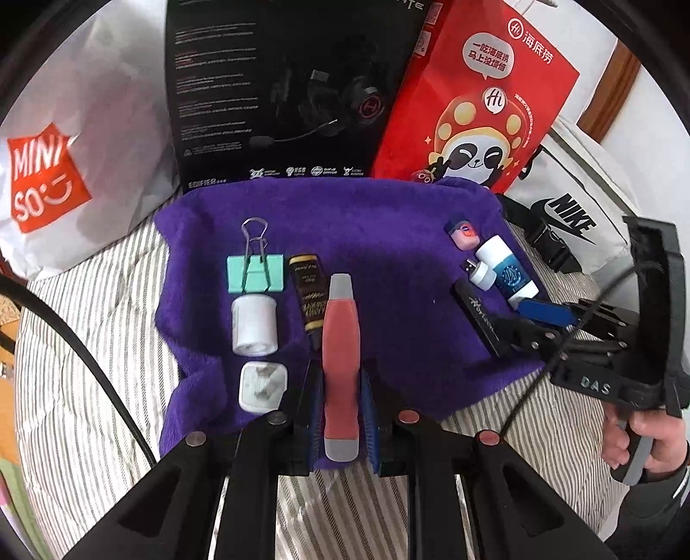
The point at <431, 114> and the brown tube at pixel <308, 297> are 21.3 cm apart.
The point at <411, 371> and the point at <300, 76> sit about 25.3 cm from each other.
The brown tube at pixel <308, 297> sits 18.7 cm from the camera.
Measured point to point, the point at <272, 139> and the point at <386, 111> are 11.4 cm apart.
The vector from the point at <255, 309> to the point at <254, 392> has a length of 5.1 cm.
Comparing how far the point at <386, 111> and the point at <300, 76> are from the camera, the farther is the point at <386, 111>.
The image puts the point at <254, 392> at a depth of 13.2 cm.
